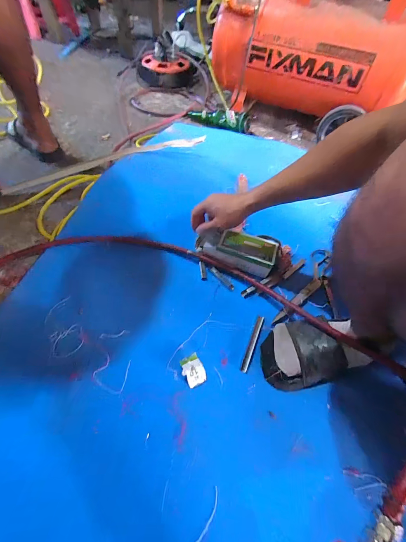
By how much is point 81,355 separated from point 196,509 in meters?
0.271

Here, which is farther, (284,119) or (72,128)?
(284,119)

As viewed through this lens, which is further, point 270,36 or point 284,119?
point 284,119

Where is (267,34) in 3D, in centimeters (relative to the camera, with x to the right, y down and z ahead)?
(19.3, -70.8, 74.3)

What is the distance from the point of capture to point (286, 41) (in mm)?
740

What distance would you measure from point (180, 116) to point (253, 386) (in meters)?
0.947

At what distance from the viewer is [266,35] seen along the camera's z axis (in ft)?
2.445

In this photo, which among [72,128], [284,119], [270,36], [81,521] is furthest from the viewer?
[284,119]

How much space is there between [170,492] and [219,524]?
0.226 feet

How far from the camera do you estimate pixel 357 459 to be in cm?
35.6

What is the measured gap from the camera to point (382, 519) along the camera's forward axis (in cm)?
20.6

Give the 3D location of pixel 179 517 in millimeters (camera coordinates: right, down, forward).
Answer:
(-28, 300, 303)

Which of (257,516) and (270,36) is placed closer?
(257,516)

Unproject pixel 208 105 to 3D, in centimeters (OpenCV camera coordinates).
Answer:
(2.3, -67.0, 100.7)

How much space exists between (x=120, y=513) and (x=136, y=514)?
0.068ft

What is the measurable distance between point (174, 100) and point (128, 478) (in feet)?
3.948

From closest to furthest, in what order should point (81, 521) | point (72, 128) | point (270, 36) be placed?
1. point (81, 521)
2. point (270, 36)
3. point (72, 128)

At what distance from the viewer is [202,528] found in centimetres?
29.9

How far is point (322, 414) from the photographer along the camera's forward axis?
0.387m

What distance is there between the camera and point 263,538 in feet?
0.975

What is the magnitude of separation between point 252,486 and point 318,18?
1.129 meters

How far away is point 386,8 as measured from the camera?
669 millimetres

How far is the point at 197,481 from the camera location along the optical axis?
12.84 inches
